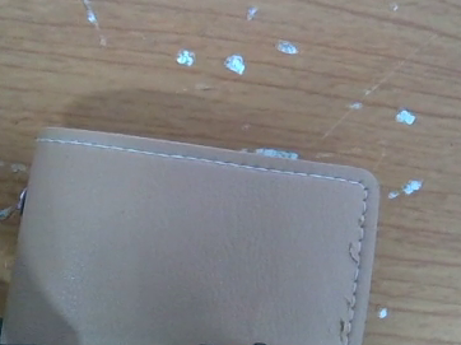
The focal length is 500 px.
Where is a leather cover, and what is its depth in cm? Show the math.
Pixel: (159, 248)
Opposite edges: (6, 314), (362, 337)
Size in the image = sqrt((362 - 6)^2 + (337 - 314)^2) = 357 px
Actual size: about 7.4 cm
Distance = focal length * actual size / size in the image = 500 * 7.4 / 357 = 10.4 cm
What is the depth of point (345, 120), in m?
0.12
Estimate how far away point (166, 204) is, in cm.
10.2
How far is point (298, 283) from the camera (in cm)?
10.4
